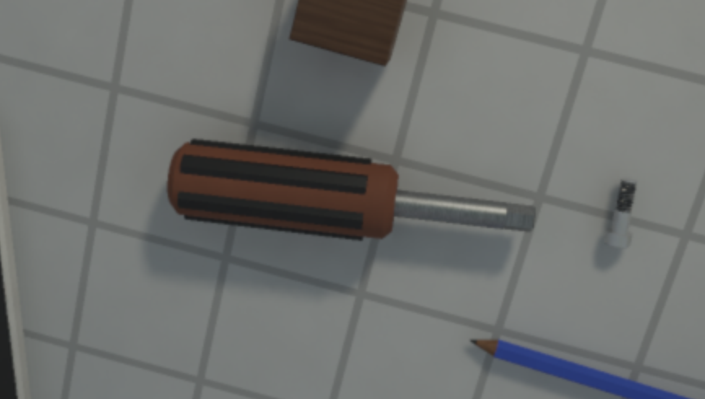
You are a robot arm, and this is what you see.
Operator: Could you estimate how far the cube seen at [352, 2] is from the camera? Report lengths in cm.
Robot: 26.0
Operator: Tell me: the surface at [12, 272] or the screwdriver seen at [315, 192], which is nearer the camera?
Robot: screwdriver seen at [315, 192]
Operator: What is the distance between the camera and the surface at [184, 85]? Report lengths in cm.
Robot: 30.5
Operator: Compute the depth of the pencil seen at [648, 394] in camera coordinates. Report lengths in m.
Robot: 0.308
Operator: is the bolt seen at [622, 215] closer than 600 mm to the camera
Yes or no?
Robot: Yes.
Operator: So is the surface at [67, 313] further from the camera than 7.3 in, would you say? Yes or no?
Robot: Yes.
